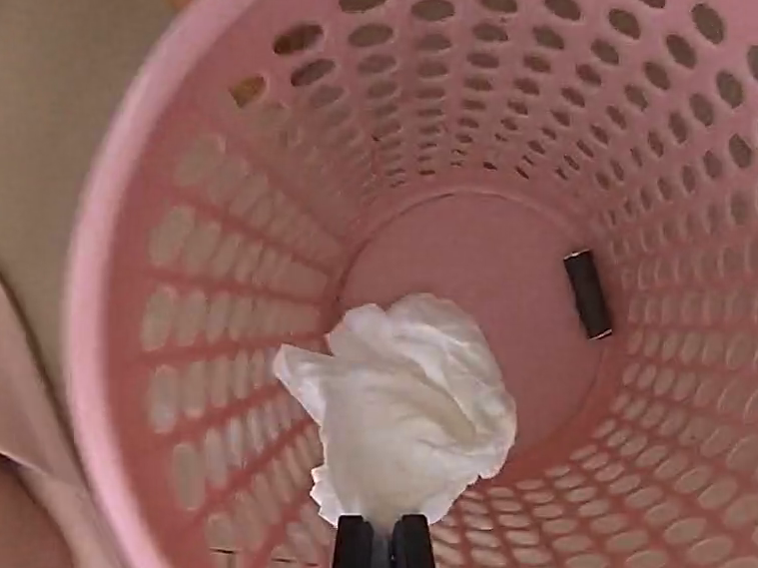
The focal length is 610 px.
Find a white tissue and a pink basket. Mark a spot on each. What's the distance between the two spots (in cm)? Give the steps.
White tissue: at (413, 408), depth ≈ 13.7 cm
Pink basket: at (446, 89), depth ≈ 21.8 cm
Offset across the image ≈ 12.0 cm
Depth offset = 21.8 - 13.7 = 8.1 cm
Straight-line distance = √(offset across the image² + depth offset²) = √(12.0² + 8.1²) = 14.5 cm
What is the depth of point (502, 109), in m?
0.24
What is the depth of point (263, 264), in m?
0.22
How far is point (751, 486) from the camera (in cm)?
20.0
